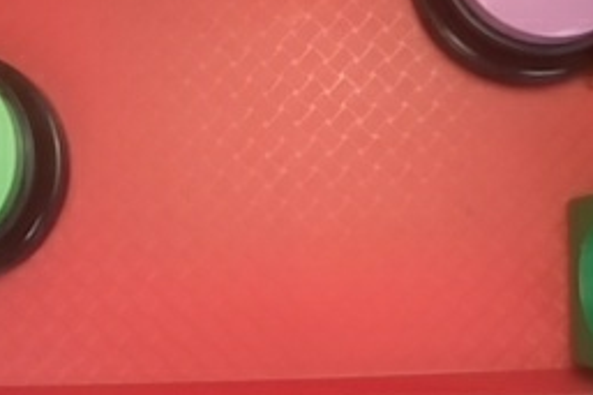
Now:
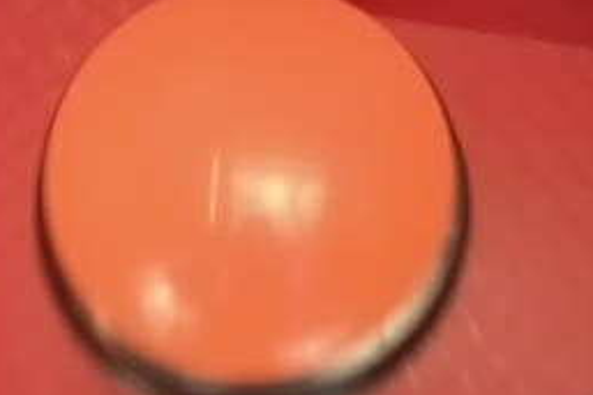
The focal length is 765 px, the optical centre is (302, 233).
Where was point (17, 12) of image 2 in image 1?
out of view
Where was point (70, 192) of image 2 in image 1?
out of view
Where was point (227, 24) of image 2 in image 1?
out of view
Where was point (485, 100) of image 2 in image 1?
out of view
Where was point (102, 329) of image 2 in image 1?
out of view
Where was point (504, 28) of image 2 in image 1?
out of view
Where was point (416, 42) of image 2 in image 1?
out of view
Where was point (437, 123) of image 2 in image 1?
out of view
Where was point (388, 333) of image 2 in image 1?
out of view
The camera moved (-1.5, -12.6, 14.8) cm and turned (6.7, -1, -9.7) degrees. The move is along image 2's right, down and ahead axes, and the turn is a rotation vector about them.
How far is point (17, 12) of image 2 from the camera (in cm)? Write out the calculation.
Same point in image 1: out of view, so can't triangulate
Estimated depth ≈ 17.1 cm
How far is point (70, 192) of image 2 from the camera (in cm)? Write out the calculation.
Same point in image 1: out of view, so can't triangulate
Estimated depth ≈ 12.9 cm
